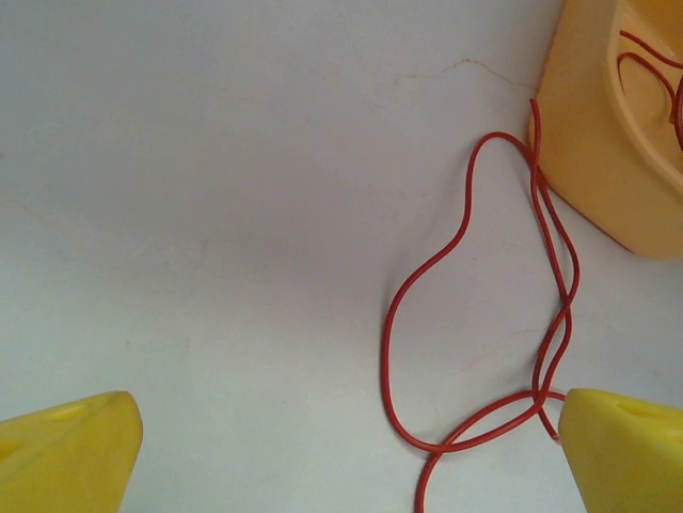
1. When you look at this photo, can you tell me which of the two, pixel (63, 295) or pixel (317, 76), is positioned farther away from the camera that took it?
pixel (317, 76)
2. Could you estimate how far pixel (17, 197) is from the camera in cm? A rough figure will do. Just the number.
14
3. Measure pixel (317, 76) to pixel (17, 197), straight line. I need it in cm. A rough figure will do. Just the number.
14
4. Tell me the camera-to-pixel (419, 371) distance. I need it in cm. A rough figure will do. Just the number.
19
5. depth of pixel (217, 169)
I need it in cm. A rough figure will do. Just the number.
17
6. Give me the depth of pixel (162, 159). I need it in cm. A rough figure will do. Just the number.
17
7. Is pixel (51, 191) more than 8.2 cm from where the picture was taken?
yes
